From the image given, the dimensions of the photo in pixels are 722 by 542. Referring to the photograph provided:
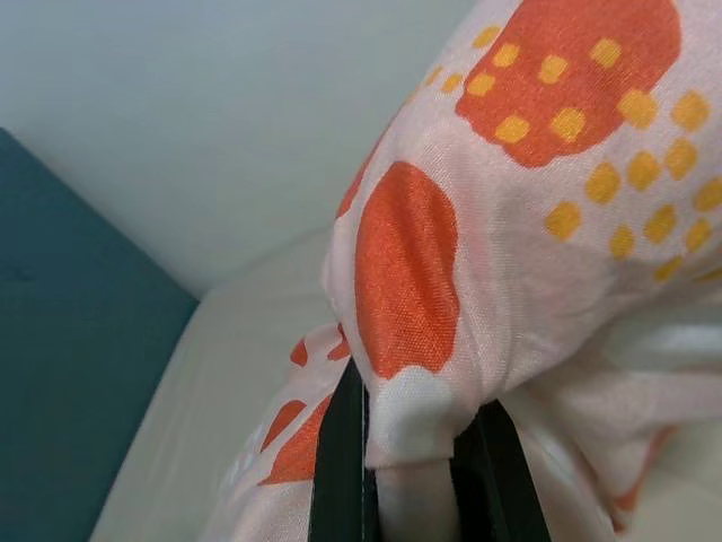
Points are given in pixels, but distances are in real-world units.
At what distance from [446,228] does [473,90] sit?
0.030m

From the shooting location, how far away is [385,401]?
0.065m

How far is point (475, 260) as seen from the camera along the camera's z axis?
0.240 feet

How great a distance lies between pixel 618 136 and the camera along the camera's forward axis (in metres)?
0.076

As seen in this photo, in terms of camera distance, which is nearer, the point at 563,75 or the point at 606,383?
the point at 563,75

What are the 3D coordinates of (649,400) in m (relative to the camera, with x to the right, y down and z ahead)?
(0.081, 0.037, 0.128)

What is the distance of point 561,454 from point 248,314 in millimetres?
819

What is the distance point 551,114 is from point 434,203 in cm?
2.5

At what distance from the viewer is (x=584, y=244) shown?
7.4 cm

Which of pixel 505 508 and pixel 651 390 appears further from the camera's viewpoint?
pixel 651 390

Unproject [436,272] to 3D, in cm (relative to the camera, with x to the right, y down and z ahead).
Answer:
(1.2, 0.1, 7.0)

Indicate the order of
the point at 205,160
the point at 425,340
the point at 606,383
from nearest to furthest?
the point at 425,340, the point at 606,383, the point at 205,160

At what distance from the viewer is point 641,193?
7.6 centimetres

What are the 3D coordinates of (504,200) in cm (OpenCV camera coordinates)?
(2.3, -1.1, 7.4)

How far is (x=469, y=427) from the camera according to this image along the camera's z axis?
7.7 cm

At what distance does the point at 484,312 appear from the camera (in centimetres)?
7.1

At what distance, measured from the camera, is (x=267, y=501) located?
10.0 cm

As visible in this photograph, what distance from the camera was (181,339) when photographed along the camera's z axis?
98.4 cm

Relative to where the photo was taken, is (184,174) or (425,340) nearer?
(425,340)

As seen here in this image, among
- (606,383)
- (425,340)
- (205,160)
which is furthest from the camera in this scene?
(205,160)

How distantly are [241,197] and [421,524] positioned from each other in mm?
868
